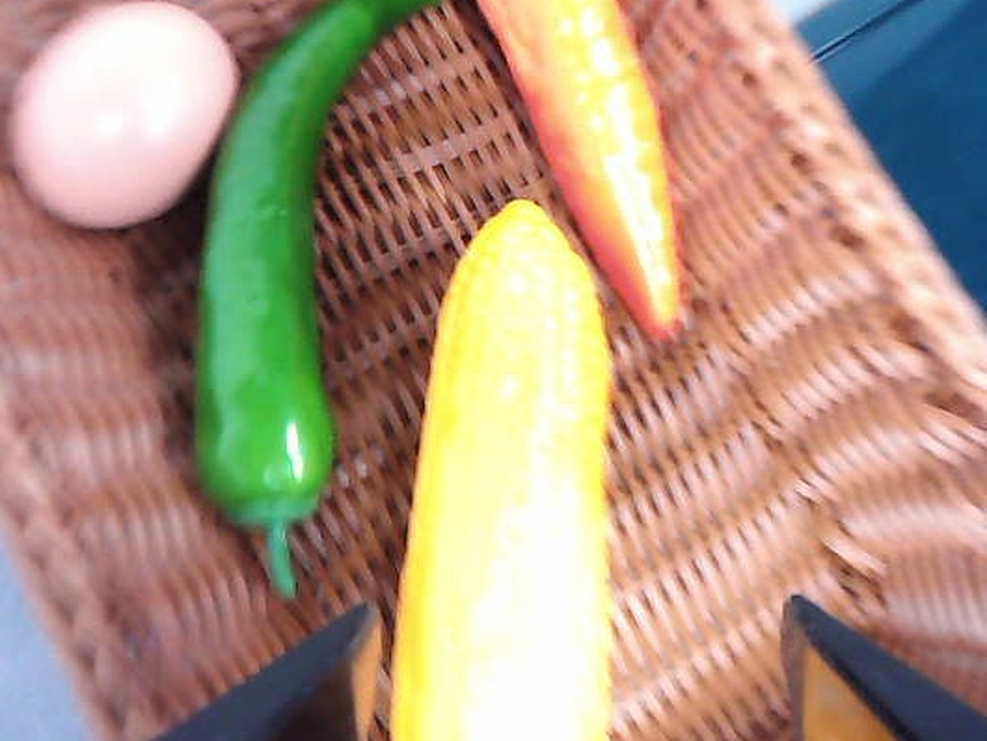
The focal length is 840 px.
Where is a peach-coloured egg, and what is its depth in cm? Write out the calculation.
Position in the image: (121, 112)
Edge pixels: (48, 210), (192, 9)
Size in the image = √((192 − 48)² + (210 − 9)²) = 247 px
Real size ≈ 6.1 cm
Depth = focal length × real size ÷ size in the image = 840 × 6.1 ÷ 247 = 20.7 cm
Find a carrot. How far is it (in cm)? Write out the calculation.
Position in the image: (589, 123)
Edge pixels: (547, 163), (658, 114)
Size in the image = √((658 − 547)² + (163 − 114)²) = 121 px
Real size ≈ 3.1 cm
Depth = focal length × real size ÷ size in the image = 840 × 3.1 ÷ 121 = 21.5 cm
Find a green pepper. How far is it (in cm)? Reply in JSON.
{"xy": [256, 328], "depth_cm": 20.2}
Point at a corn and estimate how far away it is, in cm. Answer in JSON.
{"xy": [505, 533], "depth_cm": 17.9}
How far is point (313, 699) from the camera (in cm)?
9.7
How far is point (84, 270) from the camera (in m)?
0.211
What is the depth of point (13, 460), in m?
0.172
